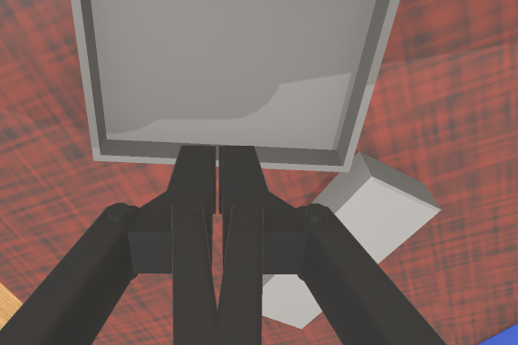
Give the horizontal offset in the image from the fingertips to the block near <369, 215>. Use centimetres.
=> 7.1 centimetres to the right
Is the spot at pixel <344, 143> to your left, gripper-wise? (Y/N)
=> N
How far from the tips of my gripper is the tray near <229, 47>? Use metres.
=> Approximately 0.064 metres
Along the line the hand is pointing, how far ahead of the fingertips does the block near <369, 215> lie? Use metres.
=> Approximately 0.046 metres
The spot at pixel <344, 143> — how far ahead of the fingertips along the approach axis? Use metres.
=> Approximately 0.056 metres
